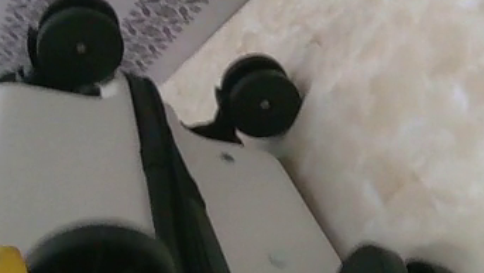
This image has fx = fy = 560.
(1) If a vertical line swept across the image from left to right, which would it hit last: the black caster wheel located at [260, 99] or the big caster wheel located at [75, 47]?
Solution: The black caster wheel.
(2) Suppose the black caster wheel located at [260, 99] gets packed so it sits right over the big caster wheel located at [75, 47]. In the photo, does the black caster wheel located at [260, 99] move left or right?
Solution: Left.
